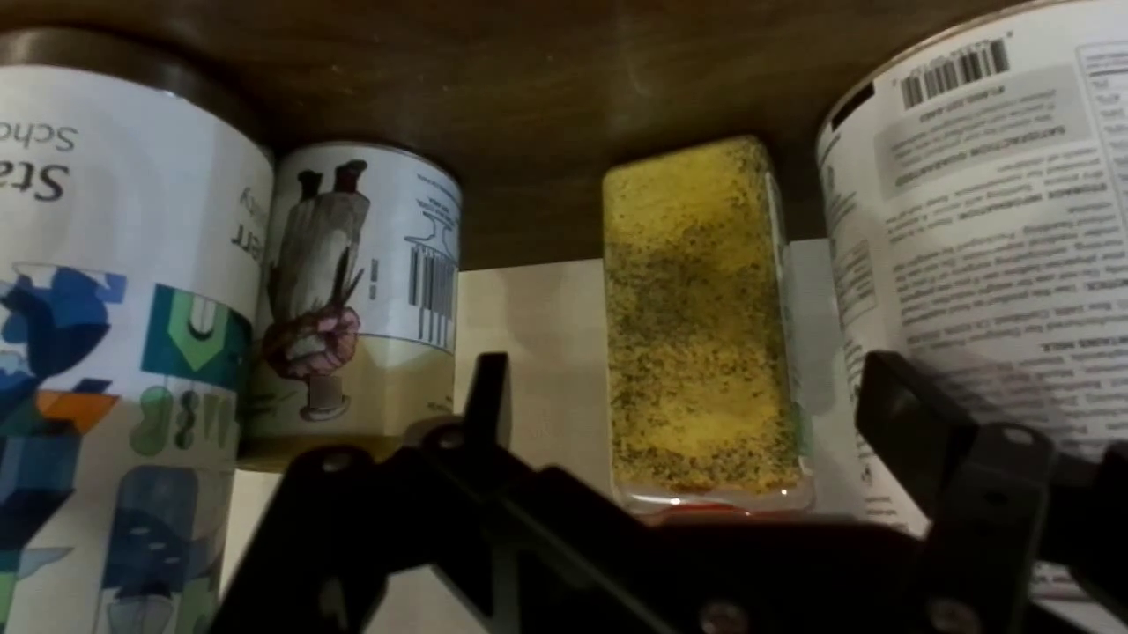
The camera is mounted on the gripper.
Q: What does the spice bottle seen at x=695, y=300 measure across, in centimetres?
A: About 5.4 centimetres.
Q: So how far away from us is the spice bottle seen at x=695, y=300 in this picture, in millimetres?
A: About 196 millimetres.
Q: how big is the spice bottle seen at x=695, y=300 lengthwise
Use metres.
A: About 0.112 metres.
